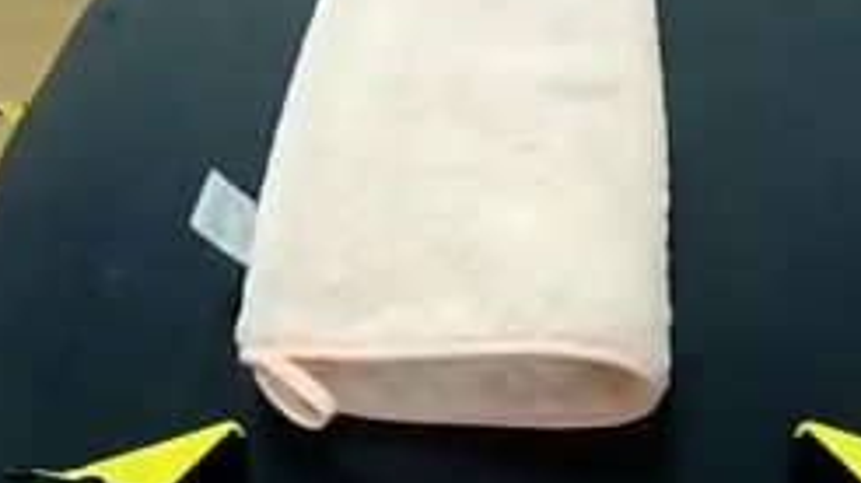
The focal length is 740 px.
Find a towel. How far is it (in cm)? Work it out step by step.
Position in the image: (463, 148)
Endpoints: (271, 148), (666, 148)
Span in the image = 666 − 271 = 395 px
Real span ≈ 17.5 cm
Depth = focal length × real span ÷ span in the image = 740 × 17.5 ÷ 395 = 32.8 cm
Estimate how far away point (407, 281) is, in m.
0.274
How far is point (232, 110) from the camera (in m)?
0.380
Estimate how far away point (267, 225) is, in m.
0.290
